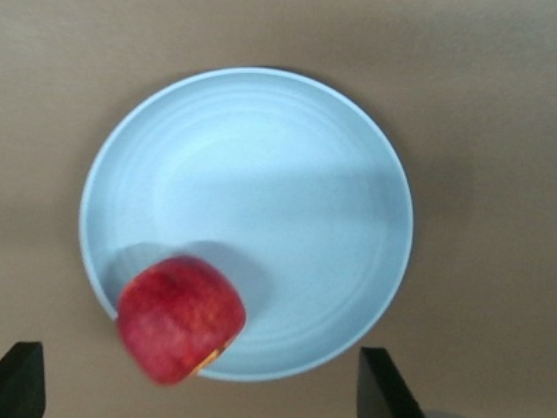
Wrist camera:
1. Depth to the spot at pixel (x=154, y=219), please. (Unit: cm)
33.5 centimeters.
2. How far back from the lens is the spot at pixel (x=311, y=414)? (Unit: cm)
39.7 centimeters.
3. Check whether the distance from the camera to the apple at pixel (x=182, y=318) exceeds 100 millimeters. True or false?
True.
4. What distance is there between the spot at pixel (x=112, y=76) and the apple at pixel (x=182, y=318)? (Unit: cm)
14.9 centimeters.
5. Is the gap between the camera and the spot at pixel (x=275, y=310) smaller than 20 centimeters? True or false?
False.
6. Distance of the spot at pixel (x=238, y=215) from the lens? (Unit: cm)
33.9 centimeters.
